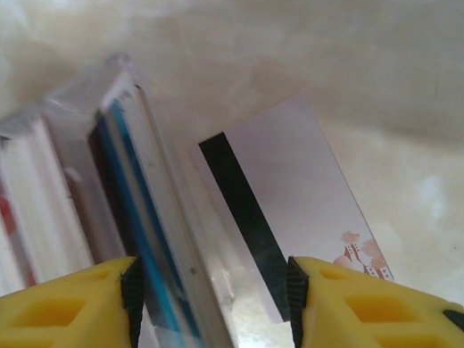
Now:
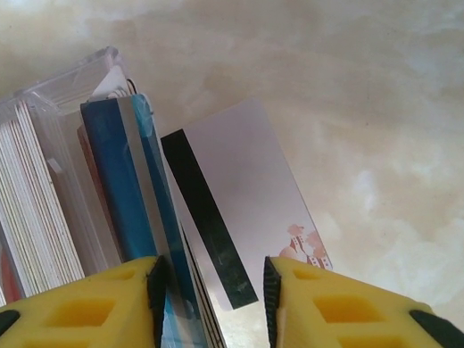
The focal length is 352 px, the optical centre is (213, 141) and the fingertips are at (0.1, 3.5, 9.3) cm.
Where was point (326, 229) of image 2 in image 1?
[385, 238]
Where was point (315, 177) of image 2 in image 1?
[373, 182]
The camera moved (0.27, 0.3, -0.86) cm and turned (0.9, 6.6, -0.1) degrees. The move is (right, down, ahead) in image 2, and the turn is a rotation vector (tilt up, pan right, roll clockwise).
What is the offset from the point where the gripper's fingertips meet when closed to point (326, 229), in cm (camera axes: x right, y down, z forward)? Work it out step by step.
Same point in image 1: (385, 238)
Lens distortion: small, but the point shifts too little to triangulate reliably
Estimated depth: about 15.3 cm
Right of the camera = (x - centre x) * depth / focal length = (326 - 213) * 15.3 / 352 = 4.9 cm
Down from the camera = (y - centre y) * depth / focal length = (229 - 141) * 15.3 / 352 = 3.8 cm
From the fingertips = (right, down, depth) - fingertips = (4.9, 3.8, 15.3) - (0.1, 3.5, 9.3) = (4.8, 0.3, 6.0) cm
Would the fingertips close on that exact spot? no
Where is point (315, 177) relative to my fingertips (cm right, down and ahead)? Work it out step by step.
Same point in image 1: (373, 182)
Lens distortion: small, but the point shifts too little to triangulate reliably
Estimated depth: about 15.3 cm
Right of the camera = (x - centre x) * depth / focal length = (315 - 213) * 15.3 / 352 = 4.4 cm
Down from the camera = (y - centre y) * depth / focal length = (177 - 141) * 15.3 / 352 = 1.6 cm
From the fingertips = (right, down, depth) - fingertips = (4.4, 1.6, 15.3) - (0.1, 3.5, 9.3) = (4.3, -1.9, 6.0) cm
Would the fingertips close on that exact spot? no
